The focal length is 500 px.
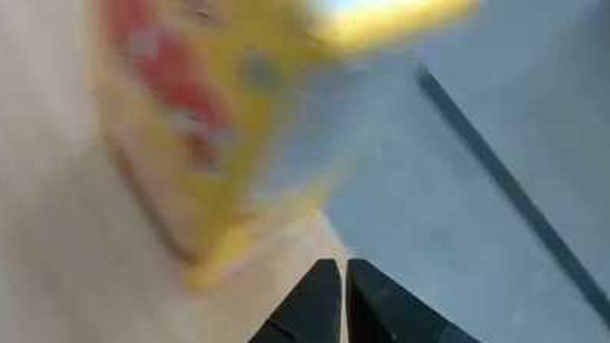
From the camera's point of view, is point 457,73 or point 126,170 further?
point 457,73

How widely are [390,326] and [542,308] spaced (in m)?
1.435

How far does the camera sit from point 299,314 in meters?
0.077

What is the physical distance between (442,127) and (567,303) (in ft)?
2.010

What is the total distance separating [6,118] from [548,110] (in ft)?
5.941

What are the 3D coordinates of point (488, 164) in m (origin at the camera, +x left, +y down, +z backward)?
(-0.556, -0.020, -1.529)

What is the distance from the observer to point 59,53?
0.200 m

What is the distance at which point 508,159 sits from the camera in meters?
1.557

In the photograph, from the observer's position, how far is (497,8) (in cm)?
192.8

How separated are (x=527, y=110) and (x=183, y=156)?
1750 mm

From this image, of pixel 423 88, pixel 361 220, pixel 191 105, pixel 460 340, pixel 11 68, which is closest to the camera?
pixel 460 340

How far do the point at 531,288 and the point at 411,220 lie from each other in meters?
0.376

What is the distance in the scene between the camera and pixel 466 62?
1.733 metres

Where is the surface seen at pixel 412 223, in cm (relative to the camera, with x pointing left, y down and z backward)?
(-29.0, 14.0, -135.2)

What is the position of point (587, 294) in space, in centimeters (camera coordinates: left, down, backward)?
(-78.7, 34.2, -137.6)

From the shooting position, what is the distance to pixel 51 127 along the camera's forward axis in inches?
7.24

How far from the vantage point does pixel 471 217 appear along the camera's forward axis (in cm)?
141.1

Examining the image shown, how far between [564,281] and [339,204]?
2.197ft

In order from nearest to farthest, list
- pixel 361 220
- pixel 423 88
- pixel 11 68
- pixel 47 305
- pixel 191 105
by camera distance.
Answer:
pixel 191 105, pixel 47 305, pixel 11 68, pixel 361 220, pixel 423 88

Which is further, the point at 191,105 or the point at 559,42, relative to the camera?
the point at 559,42

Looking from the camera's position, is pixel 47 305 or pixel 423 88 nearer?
pixel 47 305

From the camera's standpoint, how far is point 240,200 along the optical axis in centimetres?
12.7

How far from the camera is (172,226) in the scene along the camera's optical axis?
170 mm
